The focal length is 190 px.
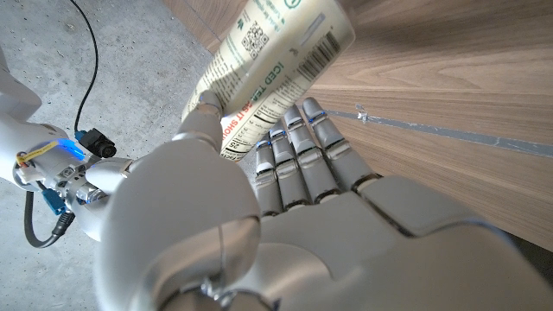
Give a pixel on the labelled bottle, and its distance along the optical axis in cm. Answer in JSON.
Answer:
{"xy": [276, 60], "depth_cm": 10.8}

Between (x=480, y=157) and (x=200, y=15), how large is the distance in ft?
2.20

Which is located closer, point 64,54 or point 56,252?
point 64,54

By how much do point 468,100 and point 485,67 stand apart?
44 millimetres

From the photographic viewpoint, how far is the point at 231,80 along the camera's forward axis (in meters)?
0.12

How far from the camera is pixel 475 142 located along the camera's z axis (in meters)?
0.25

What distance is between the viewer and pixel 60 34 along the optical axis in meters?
0.60

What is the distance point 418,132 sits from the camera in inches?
12.28

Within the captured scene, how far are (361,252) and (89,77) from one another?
926 millimetres

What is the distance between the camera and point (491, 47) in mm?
163

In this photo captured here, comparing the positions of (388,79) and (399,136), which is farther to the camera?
(399,136)

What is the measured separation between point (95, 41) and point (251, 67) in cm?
83.1

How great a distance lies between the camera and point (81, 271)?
2.742 ft

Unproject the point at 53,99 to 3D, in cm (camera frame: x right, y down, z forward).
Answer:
(-72.2, -18.4, 63.3)

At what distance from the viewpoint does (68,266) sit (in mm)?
807

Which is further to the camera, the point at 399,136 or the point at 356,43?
the point at 399,136

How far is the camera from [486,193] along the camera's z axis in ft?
1.04

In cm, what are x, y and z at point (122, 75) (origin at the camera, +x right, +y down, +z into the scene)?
(-53.7, -28.0, 68.9)
